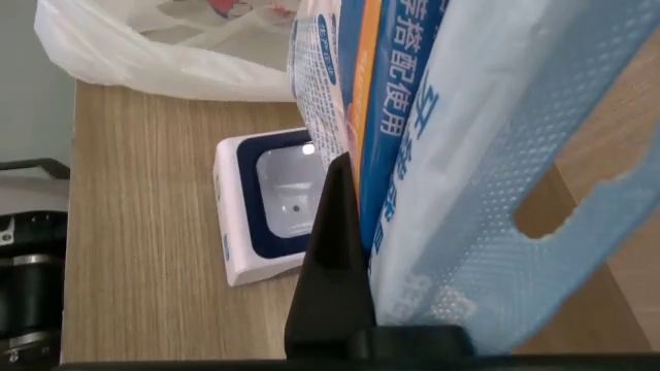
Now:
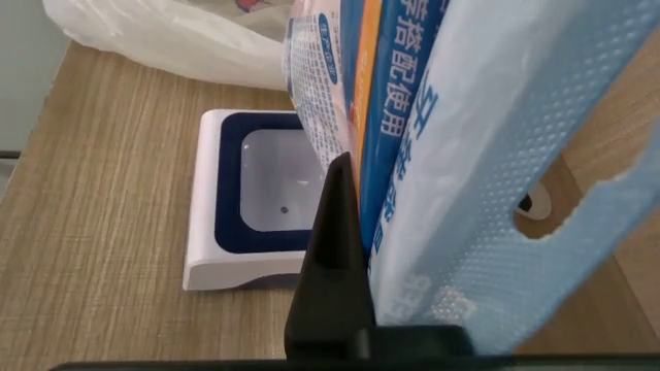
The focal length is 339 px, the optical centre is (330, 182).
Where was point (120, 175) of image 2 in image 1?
[154, 200]
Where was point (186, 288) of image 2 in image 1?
[231, 284]
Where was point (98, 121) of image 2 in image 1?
[122, 154]
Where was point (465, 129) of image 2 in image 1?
on the gripper
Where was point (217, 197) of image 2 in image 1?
[246, 214]
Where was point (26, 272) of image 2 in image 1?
[106, 291]
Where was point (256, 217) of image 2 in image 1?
[280, 226]
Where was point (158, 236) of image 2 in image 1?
[198, 246]
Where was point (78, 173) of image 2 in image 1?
[121, 204]
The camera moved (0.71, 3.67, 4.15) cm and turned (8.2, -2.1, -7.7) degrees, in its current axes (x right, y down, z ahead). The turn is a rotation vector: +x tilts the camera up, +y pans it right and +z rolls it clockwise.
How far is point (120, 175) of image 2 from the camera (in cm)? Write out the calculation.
Match in image 1: (154, 200)
Lens distortion: small
With the camera's turn undone = (154, 200) rotated by (-8.2, 2.1, 7.7) degrees = (163, 225)
Disparity in y = 225 − 175 = 50 px
Pixels from centre = 225 − 182 = 43 px
Depth = (focal length × move down − pixels from centre × move ahead) / disparity = (339 × 3.67 − 43 × 4.15) / 50 = (1244.13 − 178.45) / 50 = 1065.68 / 50 = 21.3 cm
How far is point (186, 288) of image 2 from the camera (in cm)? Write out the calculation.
Match in image 1: (231, 284)
Lens distortion: small
With the camera's turn undone = (231, 284) rotated by (-8.2, 2.1, 7.7) degrees = (223, 324)
Disparity in x = 223 − 186 = 37 px
Pixels from centre = 223 − 330 = -107 px
Depth = (focal length × move right − pixels from centre × move ahead) / disparity = (339 × 0.71 − (-107) × 4.15) / 37 = (240.69 − (-444.05)) / 37 = 684.74 / 37 = 18.5 cm
